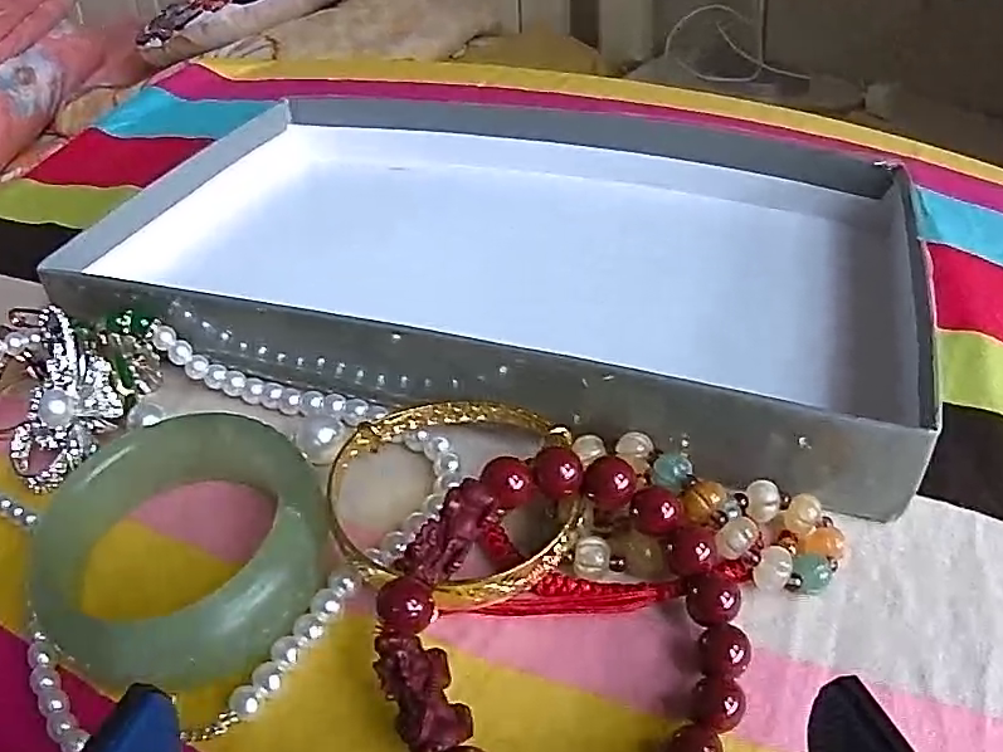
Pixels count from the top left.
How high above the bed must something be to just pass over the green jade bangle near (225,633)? 18 millimeters
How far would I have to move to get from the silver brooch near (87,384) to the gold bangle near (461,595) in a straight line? 134 millimeters
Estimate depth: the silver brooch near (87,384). 207 millimeters
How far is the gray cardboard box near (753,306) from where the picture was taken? 244 millimeters
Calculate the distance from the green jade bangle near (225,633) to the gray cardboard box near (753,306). 191 millimeters
